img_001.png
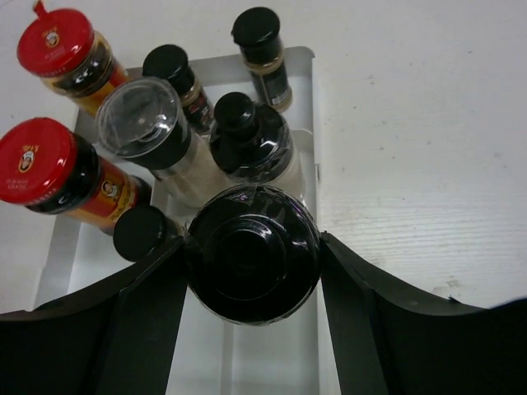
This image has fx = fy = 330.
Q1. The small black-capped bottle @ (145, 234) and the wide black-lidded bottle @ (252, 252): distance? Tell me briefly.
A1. About 13.0 centimeters, straight-line.

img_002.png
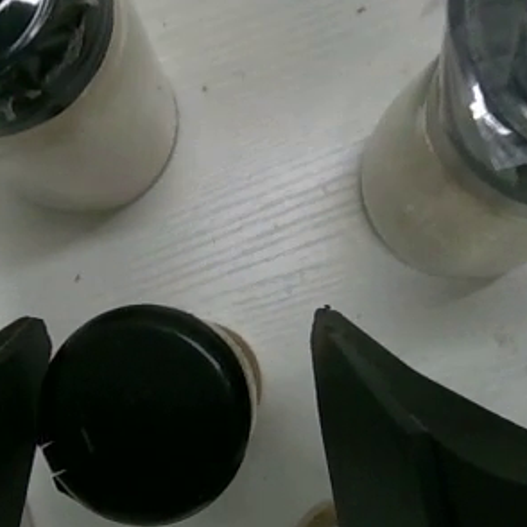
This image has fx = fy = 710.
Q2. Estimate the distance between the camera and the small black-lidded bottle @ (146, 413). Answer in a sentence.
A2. The small black-lidded bottle @ (146, 413) sits about 12.9 centimeters away.

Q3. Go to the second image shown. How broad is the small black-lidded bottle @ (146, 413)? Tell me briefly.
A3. Around 3.9 centimeters across.

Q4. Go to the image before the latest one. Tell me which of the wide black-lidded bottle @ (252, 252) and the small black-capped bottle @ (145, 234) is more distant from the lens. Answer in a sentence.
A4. The small black-capped bottle is more distant.

